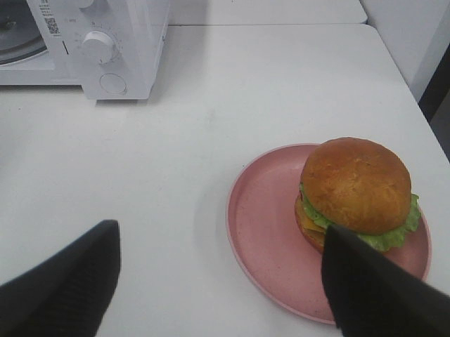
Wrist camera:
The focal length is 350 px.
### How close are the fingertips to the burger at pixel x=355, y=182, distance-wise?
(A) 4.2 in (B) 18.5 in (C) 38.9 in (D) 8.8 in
(D) 8.8 in

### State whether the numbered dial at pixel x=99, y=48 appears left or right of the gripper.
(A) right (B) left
(B) left

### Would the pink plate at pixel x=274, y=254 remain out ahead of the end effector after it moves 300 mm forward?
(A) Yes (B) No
(B) No

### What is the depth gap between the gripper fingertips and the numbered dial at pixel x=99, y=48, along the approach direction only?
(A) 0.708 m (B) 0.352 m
(B) 0.352 m

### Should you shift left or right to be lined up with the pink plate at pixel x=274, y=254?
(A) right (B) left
(A) right

